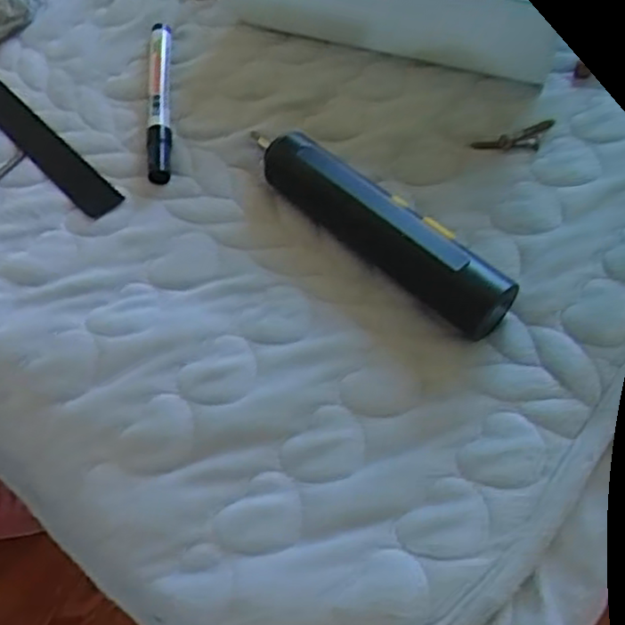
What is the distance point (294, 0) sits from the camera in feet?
1.581

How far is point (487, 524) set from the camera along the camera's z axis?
315 mm

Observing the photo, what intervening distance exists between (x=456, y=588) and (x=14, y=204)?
12.69 inches

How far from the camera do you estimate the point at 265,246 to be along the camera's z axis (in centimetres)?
39.8

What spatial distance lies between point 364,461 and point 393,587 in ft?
0.189

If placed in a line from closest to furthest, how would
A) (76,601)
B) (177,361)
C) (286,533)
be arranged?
(286,533) < (177,361) < (76,601)

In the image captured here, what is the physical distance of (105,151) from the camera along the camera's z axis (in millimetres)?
440

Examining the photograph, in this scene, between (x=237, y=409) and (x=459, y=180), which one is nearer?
(x=237, y=409)

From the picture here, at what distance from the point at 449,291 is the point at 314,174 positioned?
3.96 inches

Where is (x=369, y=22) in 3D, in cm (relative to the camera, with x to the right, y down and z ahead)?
(3.8, -19.2, 46.4)

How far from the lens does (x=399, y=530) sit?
315 mm

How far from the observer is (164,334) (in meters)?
0.363

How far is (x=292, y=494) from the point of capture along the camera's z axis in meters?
0.326

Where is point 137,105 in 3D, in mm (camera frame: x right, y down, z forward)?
(-114, -134, 454)

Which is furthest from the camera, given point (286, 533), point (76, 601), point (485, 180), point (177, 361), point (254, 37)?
point (76, 601)

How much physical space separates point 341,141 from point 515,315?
0.157 metres

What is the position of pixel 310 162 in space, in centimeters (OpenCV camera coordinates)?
(-0.1, -8.4, 39.2)

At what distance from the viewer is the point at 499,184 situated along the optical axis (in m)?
0.414

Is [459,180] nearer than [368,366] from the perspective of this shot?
No

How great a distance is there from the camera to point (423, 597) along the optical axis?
0.984 ft

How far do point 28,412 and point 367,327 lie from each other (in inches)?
7.00

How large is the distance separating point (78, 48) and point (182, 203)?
16.0 centimetres

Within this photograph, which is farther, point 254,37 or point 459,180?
point 254,37
